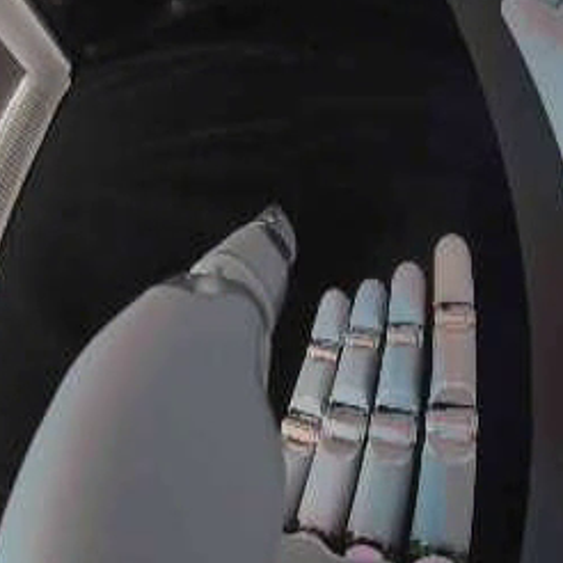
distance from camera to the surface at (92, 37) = 121.4 centimeters
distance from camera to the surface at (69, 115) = 112.8 centimeters
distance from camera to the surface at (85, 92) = 116.0 centimeters
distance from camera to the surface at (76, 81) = 125.0 centimeters
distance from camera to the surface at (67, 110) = 115.5 centimeters
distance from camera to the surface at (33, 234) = 87.2 centimeters
